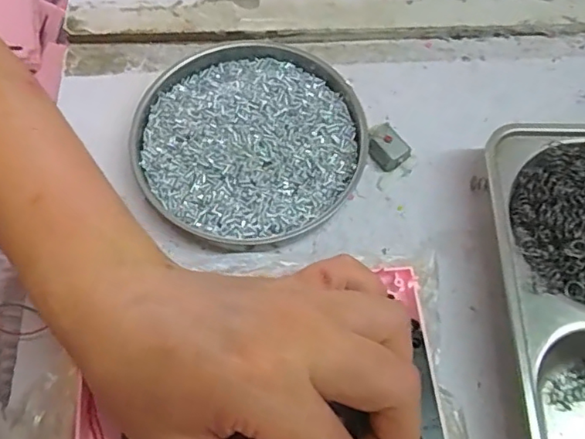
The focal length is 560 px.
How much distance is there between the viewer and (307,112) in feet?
1.13

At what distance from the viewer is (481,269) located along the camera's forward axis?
12.88 inches

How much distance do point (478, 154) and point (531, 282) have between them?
101 millimetres

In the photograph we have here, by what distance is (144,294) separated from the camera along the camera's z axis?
21.6 cm

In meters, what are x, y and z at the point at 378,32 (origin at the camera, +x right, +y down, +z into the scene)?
(0.059, -0.130, 0.390)

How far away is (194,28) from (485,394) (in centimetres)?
29.4

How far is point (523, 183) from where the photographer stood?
12.49 inches

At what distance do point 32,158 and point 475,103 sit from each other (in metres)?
0.27

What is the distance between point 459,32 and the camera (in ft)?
1.29

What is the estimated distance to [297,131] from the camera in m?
0.34

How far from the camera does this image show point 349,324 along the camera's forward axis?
209 mm

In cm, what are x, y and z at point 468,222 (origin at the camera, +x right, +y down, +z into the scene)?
(10.7, 0.2, 34.1)

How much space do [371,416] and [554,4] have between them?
333mm

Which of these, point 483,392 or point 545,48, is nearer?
point 483,392

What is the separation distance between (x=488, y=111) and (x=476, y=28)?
0.07m

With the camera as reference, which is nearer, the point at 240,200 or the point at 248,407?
the point at 248,407

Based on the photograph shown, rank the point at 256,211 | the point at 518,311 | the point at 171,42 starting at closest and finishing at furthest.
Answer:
the point at 518,311 < the point at 256,211 < the point at 171,42

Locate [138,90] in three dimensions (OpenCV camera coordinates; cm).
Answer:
(-10.4, -8.8, 38.2)

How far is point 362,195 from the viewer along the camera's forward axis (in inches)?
13.58

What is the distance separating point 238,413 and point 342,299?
0.196 feet

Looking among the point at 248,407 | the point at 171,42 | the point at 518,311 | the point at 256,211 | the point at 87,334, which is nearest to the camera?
the point at 248,407

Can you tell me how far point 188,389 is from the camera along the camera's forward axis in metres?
0.19
